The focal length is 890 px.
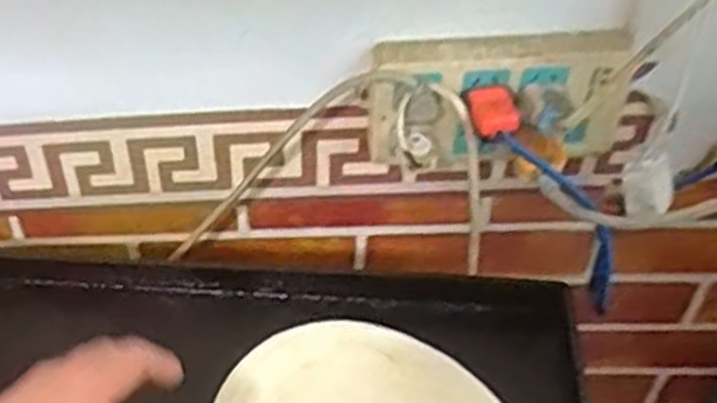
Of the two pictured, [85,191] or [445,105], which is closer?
[445,105]

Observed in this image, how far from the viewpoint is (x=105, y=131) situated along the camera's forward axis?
2.432 ft

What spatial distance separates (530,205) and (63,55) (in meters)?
0.443

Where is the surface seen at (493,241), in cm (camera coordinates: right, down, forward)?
(11.9, 3.8, 84.9)

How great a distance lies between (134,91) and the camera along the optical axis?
80.3 centimetres

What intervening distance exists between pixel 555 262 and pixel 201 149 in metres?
0.340

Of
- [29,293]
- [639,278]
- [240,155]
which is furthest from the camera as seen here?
[639,278]

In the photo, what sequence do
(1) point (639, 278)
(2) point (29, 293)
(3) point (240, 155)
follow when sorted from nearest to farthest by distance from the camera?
(2) point (29, 293) < (3) point (240, 155) < (1) point (639, 278)

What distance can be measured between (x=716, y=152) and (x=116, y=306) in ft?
1.669

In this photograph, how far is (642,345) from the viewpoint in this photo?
3.246 feet

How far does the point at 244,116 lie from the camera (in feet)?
2.480

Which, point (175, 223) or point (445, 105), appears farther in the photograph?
point (175, 223)

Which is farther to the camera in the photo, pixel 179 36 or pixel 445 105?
pixel 179 36

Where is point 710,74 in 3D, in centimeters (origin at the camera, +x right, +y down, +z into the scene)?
(26.8, -9.6, 76.8)

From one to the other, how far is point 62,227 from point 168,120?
16.5 centimetres

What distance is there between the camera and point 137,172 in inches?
30.41

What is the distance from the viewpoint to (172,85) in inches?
31.76

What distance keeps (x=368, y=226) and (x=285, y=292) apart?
171mm

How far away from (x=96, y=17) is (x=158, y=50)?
0.061 metres

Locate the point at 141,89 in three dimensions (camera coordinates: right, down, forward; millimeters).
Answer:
(-198, -103, 804)

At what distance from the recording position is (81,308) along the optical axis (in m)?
0.694

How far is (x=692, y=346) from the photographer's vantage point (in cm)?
99.0

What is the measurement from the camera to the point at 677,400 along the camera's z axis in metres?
1.033
